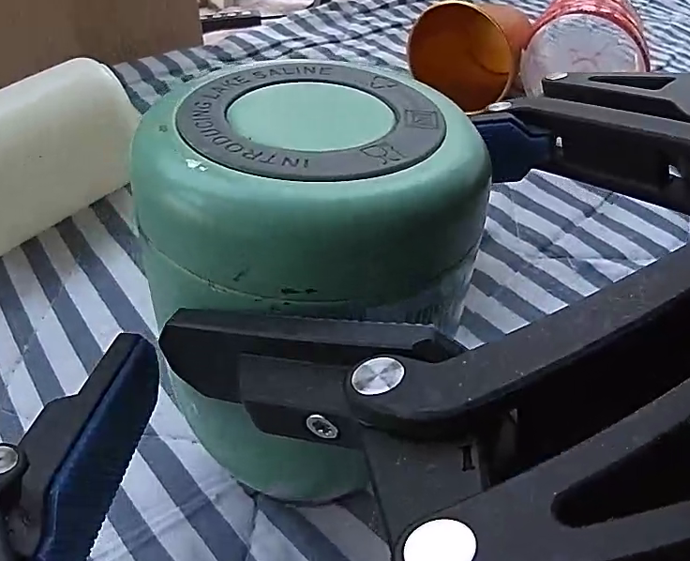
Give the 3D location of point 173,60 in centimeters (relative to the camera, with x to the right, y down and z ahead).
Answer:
(-13.1, -16.4, 40.3)

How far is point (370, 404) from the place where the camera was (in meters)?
0.074

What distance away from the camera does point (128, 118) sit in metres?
0.260

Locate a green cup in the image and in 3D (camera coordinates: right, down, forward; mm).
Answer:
(310, 261), at (-6, -3, 95)

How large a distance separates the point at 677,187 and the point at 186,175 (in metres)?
0.104

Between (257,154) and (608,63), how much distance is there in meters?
0.291

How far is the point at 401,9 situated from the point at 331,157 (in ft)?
1.498

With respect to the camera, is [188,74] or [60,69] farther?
[188,74]

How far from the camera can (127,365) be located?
102 millimetres

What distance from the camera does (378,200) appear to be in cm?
9.5

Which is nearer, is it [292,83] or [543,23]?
[292,83]

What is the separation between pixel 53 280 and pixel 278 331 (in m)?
0.195

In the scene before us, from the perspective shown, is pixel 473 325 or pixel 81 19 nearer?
pixel 473 325

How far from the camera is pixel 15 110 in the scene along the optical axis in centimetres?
22.4

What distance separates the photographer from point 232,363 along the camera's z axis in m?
0.100

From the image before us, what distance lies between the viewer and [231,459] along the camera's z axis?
5.98 inches

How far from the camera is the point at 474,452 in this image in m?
0.068

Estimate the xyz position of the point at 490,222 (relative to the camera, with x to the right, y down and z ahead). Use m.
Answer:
(0.073, -0.027, 0.281)
